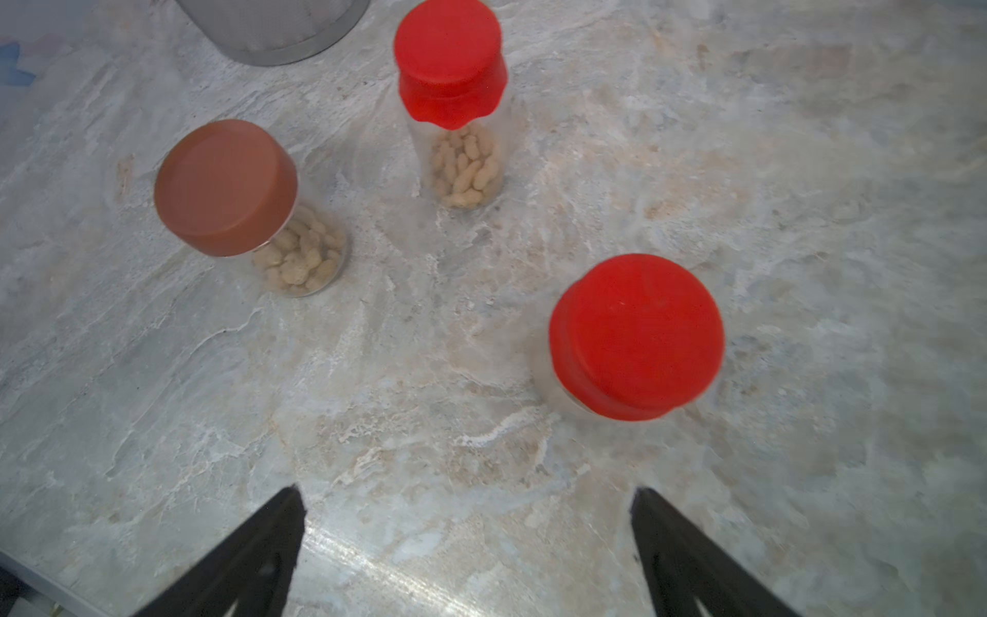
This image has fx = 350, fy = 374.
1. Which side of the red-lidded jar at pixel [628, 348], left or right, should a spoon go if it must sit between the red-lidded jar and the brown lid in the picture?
Left.
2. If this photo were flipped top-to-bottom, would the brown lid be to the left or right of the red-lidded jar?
Left.
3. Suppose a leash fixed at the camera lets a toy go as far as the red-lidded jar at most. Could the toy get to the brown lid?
No.
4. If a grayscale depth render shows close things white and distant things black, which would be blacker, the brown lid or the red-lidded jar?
The brown lid.
